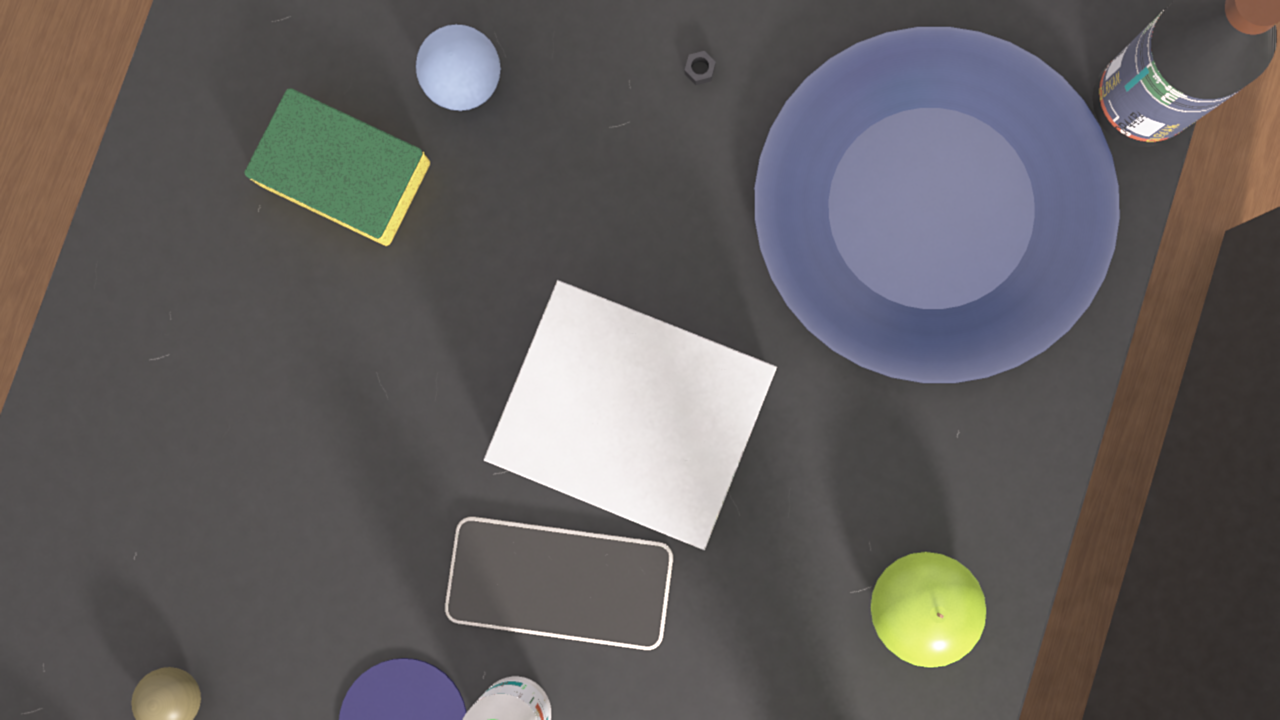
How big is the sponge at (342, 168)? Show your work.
Real size ~ 10.9 cm
Edge pixels: (265, 131), (410, 200)
Size in pixels = sqrt((410 - 265)**2 + (200 - 131)**2) = 161 px
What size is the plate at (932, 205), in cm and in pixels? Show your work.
Real size ~ 24.3 cm
Edge pixels: (755, 205), (1118, 205)
Size in pixels = 1118 - 755 = 363 px
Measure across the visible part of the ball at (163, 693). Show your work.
Real size ~ 4.1 cm
Edge pixels: (133, 693), (199, 693)
Size in pixels = 199 - 133 = 66 px
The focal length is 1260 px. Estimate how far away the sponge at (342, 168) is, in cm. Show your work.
Depth = focal length * real size / size in pixels = 1260 * 10.9 / 161 = 85.3 cm
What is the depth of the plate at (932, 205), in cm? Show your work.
Depth = focal length * real size / size in pixels = 1260 * 24.3 / 363 = 84.3 cm
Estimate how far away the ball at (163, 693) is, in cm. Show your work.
Depth = focal length * real size / size in pixels = 1260 * 4.1 / 66 = 78.3 cm
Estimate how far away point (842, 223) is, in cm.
86.8
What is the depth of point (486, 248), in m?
0.88
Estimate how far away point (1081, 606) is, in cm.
161.2
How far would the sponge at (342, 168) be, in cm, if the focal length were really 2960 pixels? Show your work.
Depth = focal length * real size / size in pixels = 2960 * 10.9 / 161 = 200.4 cm
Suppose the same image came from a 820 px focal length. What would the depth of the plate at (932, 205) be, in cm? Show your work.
Depth = focal length * real size / size in pixels = 820 * 24.3 / 363 = 54.9 cm
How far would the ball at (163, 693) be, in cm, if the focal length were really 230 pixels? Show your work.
Depth = focal length * real size / size in pixels = 230 * 4.1 / 66 = 14.3 cm
